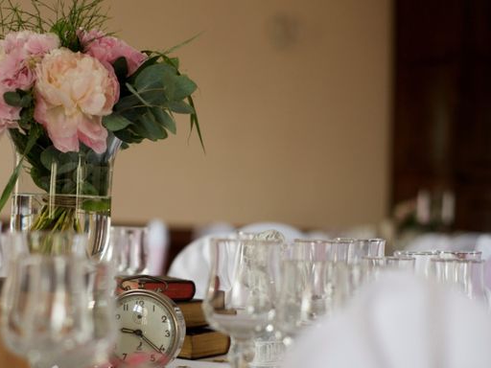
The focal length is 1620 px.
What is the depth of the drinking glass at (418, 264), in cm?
192.1
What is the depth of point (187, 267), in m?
2.95
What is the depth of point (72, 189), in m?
1.92
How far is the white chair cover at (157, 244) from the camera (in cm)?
567.6
